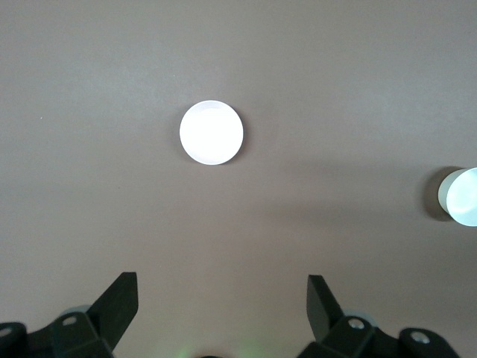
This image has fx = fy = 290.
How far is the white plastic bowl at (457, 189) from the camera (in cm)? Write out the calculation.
Actual size: about 10.0 cm
Edge pixels: (457, 170), (457, 221)
Size in pixels = 221 - 170 = 51 px
Distance = focal length * actual size / size in pixels = 290 * 10.0 / 51 = 56.9 cm
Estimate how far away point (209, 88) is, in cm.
56.8
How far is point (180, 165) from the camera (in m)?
0.60
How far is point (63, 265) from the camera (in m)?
0.64
